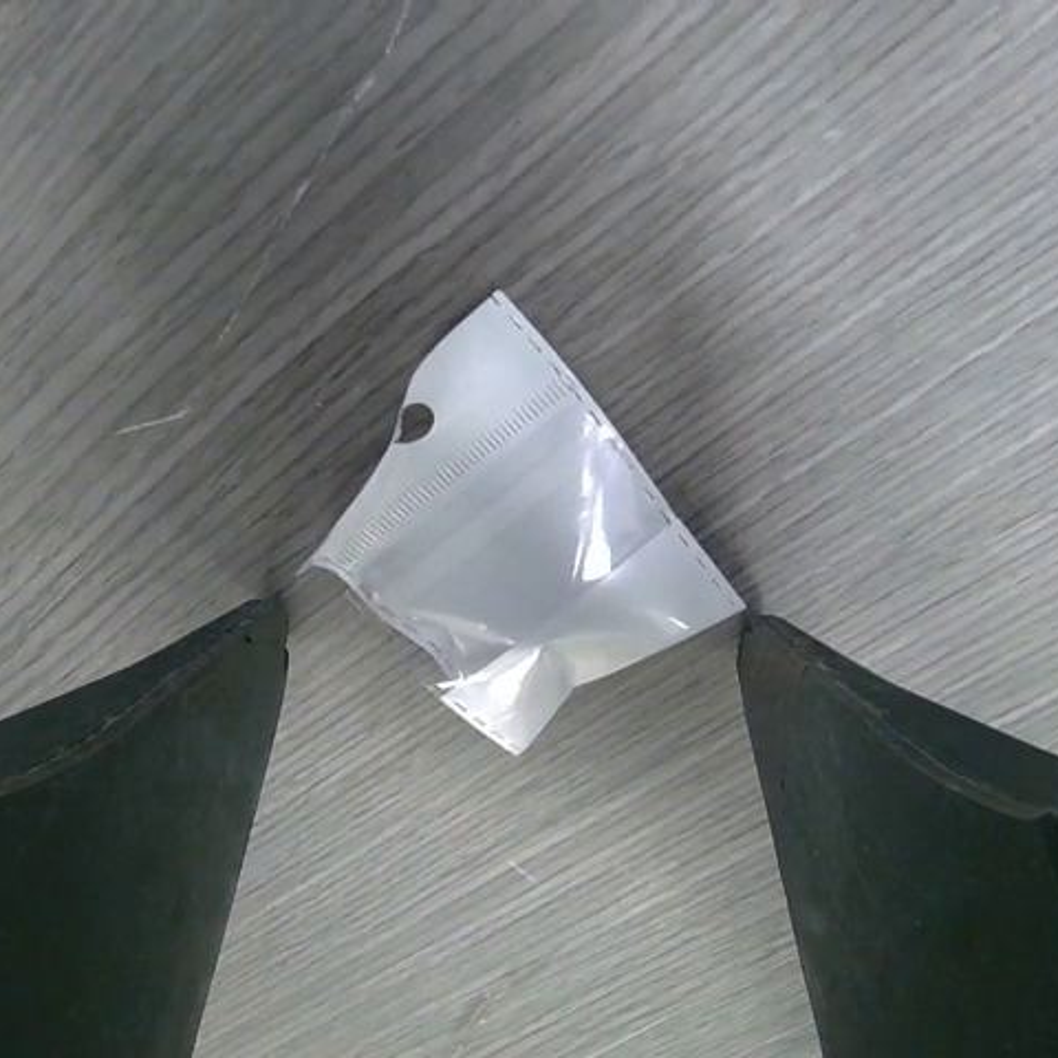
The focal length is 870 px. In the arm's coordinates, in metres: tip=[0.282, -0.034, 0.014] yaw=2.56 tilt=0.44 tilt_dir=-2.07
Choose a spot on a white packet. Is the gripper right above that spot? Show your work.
White packet: pixel (510, 538)
Spot straight below the gripper: (509, 632)
Offset right in the image ≈ 0.000 m
Offset up in the image ≈ 0.018 m
Image right, in the arm's axes = (cos(yaw), sin(yaw)) = (cos(2.56), sin(2.56)) = (-0.836, 0.549)
Image up, in the arm's axes = (-sin(yaw), cos(yaw)) = (-0.549, -0.836)
Move = offset right × image right + offset up × image up = 0.000 × (-0.836, 0.549) + 0.018 × (-0.549, -0.836) = (-0.010, -0.015) m
Goal = tip + move = (0.282, -0.034) + (-0.010, -0.015) = (0.272, -0.049) m
Distance to move = √((-0.010)² + (-0.015)²) = 0.018 m
Lined up (within 0.02 m)? 0.018 < 0.02, so yes
